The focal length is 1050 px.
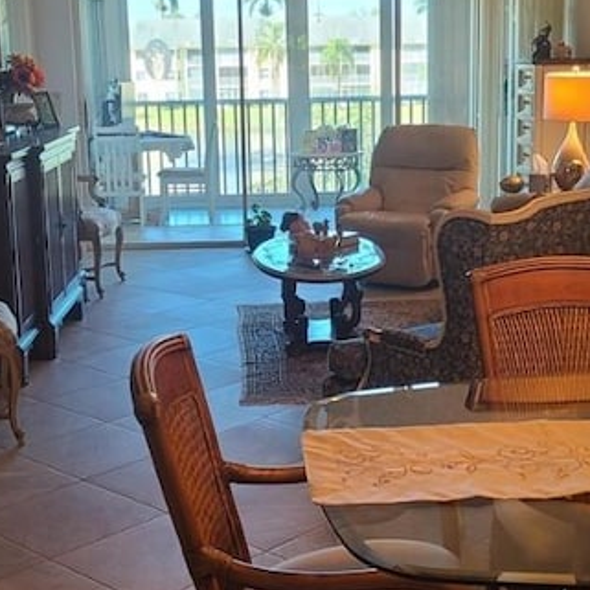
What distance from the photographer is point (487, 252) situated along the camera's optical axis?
10.5ft

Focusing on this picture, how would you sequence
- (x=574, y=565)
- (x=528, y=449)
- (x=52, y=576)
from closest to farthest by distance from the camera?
(x=574, y=565) → (x=528, y=449) → (x=52, y=576)

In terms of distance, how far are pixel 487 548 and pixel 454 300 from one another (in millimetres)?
1746

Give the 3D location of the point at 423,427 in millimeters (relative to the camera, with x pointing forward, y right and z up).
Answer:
(2111, 260, -266)

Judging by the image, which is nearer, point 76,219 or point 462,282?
point 462,282

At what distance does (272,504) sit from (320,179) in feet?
19.0

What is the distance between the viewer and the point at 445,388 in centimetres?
236

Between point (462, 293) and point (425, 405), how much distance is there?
1077 mm

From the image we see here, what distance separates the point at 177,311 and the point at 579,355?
3912 millimetres

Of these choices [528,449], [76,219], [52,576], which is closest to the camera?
[528,449]

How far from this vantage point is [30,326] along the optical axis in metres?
5.05

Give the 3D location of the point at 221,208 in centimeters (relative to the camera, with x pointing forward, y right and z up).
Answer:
(896, -63, 74)

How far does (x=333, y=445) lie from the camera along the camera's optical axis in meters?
2.03

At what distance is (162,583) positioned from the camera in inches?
117

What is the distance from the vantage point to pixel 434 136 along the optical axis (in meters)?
6.84

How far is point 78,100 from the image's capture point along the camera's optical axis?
25.1ft

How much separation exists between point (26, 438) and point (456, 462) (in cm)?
261

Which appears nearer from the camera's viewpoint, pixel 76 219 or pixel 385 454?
pixel 385 454

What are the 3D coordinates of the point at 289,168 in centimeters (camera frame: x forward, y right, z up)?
(901, -5, 109)

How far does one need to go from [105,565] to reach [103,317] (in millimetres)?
3094

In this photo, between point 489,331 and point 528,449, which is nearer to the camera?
point 528,449

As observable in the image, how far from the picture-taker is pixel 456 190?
6.73 metres

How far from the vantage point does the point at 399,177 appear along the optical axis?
6.88 metres
